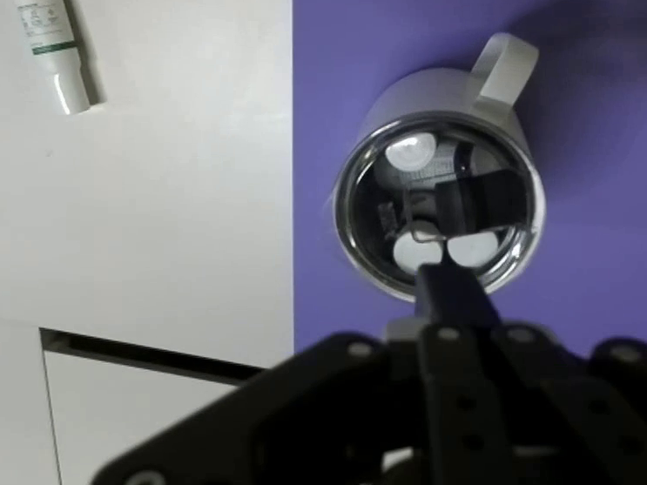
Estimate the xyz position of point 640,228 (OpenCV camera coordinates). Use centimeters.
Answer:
(17.4, -0.8, 34.7)

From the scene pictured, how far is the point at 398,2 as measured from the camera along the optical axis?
318 mm

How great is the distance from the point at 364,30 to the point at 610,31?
12.0 cm

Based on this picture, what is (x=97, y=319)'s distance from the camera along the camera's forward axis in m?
0.443

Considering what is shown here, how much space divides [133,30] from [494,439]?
324 mm

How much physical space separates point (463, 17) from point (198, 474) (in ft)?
0.929

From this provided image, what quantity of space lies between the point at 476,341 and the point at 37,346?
1.360 feet

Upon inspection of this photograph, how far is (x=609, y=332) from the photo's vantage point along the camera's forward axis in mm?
377

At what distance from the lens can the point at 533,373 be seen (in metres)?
0.114

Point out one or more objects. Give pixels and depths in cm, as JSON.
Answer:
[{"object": "nozzle", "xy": [481, 204], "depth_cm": 26.0}]

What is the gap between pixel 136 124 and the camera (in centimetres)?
37.5

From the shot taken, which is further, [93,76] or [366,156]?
[93,76]

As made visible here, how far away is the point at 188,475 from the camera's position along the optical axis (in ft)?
0.290

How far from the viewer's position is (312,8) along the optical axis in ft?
1.072

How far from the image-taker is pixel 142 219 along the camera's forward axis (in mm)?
402

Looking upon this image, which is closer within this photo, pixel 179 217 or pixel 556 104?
pixel 556 104

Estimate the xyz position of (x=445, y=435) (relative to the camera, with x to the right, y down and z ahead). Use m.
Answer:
(0.017, 0.027, 0.090)

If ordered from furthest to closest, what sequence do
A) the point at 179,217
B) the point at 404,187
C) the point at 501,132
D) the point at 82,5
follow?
the point at 179,217
the point at 82,5
the point at 404,187
the point at 501,132
